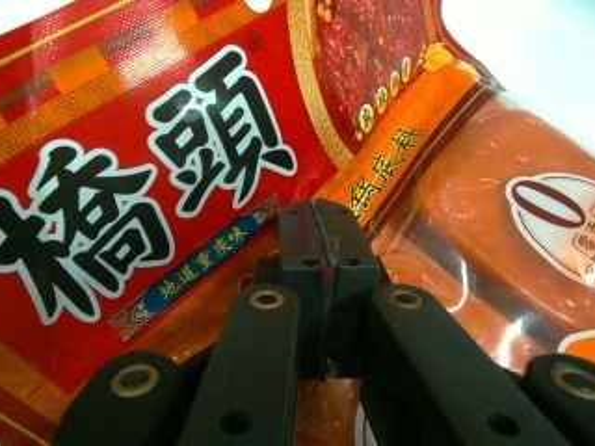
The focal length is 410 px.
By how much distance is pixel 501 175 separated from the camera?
0.106m

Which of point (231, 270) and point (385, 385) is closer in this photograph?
point (385, 385)

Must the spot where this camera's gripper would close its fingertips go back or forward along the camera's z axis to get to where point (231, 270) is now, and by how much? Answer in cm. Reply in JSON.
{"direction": "back", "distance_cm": 1.9}

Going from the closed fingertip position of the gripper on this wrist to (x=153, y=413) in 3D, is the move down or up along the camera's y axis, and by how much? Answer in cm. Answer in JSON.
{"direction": "down", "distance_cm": 1.7}

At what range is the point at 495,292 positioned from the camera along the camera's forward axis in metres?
0.094

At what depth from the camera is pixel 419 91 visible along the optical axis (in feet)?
0.413

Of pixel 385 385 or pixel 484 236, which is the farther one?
pixel 484 236

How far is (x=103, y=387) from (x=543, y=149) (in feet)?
0.384

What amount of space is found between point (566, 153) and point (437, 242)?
0.047 m

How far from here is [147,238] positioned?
95 millimetres

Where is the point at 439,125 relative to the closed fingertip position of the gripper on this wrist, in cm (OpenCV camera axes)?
(3.7, -3.5, 0.3)

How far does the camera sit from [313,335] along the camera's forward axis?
77 mm

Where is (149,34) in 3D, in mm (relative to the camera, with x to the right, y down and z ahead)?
(-27, -35, 73)

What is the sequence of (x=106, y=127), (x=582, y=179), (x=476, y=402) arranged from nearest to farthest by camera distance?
(x=476, y=402), (x=106, y=127), (x=582, y=179)

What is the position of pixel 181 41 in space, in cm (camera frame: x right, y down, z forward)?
(-2.2, -3.4, 7.5)

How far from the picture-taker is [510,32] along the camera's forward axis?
18.4 centimetres

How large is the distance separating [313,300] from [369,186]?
0.140 ft

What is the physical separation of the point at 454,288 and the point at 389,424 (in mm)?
38

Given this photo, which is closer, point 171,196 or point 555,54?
point 171,196

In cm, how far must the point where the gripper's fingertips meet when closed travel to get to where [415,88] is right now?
6.1

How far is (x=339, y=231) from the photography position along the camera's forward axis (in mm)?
86

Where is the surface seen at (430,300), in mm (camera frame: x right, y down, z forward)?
(22, 13, 69)

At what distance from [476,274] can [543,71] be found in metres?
0.125

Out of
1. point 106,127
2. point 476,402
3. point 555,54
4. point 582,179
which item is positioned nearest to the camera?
point 476,402

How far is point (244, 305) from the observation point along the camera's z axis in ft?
0.225

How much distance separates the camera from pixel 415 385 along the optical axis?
0.055 meters
